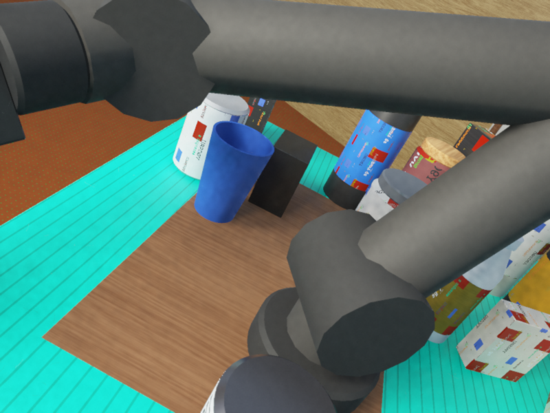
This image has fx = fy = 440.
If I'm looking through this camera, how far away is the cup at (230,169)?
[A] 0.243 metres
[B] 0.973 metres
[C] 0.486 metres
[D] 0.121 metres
[C]
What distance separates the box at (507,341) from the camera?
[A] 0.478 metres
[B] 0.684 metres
[A]
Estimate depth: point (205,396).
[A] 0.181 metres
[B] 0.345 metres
[B]
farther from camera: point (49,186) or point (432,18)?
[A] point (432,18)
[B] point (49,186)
[B]
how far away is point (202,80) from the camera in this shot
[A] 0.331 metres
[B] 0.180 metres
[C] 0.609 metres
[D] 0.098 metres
[A]
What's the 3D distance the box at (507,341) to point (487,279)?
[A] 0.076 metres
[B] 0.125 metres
[A]
